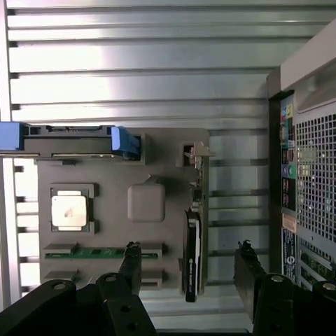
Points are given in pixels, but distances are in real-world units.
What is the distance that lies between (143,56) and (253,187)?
0.222 meters

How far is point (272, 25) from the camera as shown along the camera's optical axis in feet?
1.147

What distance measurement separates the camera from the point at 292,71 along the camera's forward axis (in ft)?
0.890

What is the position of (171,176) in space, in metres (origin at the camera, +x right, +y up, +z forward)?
(0.005, -0.011, 0.353)

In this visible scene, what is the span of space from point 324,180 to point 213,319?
239 mm

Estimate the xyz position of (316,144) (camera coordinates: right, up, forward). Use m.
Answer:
(0.141, 0.022, 0.258)

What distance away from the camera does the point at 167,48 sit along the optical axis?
0.354m

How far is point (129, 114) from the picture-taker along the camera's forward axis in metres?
0.358

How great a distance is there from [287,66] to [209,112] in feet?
0.353

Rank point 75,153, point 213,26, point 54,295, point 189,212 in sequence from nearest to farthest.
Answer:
point 54,295 < point 75,153 < point 189,212 < point 213,26

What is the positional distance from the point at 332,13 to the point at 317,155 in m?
0.217

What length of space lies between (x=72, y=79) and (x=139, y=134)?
0.415ft

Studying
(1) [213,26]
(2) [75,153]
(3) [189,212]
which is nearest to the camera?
(2) [75,153]

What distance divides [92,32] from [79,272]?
30.9 centimetres

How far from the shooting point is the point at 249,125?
35.6 cm

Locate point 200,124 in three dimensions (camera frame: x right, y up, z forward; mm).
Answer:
(41, 57, 357)

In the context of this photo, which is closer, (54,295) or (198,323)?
(54,295)

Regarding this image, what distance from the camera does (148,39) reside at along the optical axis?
1.162ft

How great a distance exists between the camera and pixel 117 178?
13.91 inches

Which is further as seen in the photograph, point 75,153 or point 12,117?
point 12,117

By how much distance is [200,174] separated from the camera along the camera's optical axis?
28.3 cm

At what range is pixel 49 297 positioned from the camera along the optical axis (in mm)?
88
